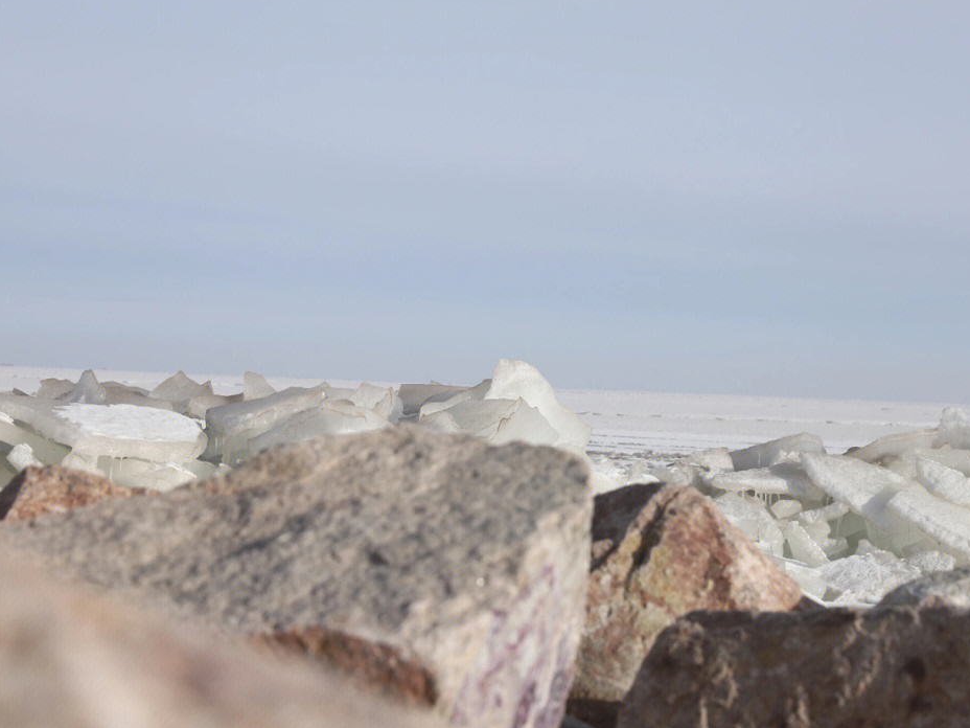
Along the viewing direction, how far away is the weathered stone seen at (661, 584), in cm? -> about 406.0 cm
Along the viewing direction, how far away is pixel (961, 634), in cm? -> about 351.8 cm
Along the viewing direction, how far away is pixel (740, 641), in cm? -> about 365.8 cm
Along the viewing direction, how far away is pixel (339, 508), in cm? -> about 346.1 cm
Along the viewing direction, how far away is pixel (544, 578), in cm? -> about 331.4 cm
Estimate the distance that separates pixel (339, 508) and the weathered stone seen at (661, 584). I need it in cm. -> about 98.3 cm
